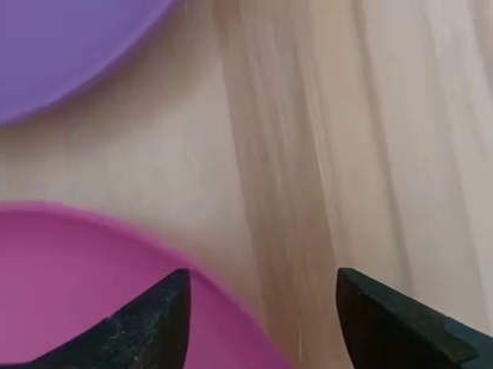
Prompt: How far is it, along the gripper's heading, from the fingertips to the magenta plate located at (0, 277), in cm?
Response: about 2.8cm

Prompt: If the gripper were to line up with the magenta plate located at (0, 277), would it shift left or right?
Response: left

